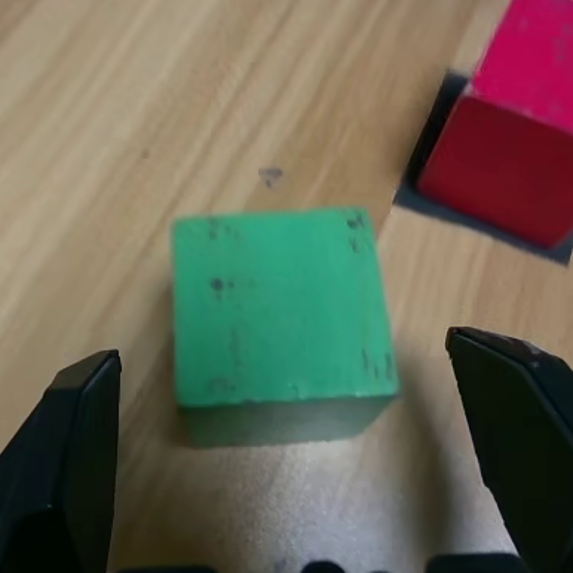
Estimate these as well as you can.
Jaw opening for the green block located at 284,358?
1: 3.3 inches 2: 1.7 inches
2
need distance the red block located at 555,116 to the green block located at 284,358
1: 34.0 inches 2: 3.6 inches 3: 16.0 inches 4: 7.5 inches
2
